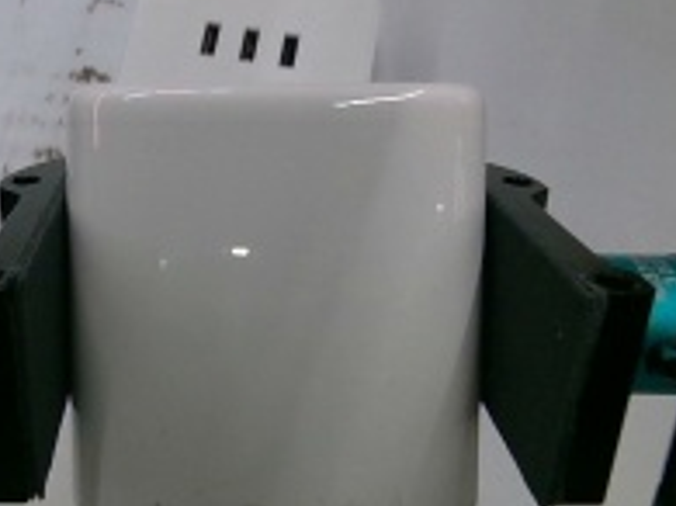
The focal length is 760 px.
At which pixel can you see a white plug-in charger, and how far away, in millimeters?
(275, 296), 78 millimeters

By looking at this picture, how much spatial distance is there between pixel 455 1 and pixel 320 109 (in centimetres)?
24.1

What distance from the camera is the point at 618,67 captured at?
299 mm

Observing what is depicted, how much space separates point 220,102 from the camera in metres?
0.076

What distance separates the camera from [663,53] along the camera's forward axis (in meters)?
0.302

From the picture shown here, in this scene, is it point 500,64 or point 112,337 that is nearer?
point 112,337

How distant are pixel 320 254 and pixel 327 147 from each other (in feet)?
0.036

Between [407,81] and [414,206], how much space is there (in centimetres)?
22.0

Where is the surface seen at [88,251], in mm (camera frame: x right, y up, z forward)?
(-26, 0, 75)

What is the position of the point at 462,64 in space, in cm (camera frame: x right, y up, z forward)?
(4.6, 7.2, 29.4)

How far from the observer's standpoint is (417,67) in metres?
0.292

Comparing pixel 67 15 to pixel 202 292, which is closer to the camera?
pixel 202 292

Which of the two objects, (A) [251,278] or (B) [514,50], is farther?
(B) [514,50]

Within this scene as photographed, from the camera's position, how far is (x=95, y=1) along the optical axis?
0.942 feet

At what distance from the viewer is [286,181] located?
0.077 meters

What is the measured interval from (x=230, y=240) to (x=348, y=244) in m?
0.012

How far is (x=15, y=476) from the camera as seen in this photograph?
0.070 m

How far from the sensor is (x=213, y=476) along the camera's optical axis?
0.083 meters
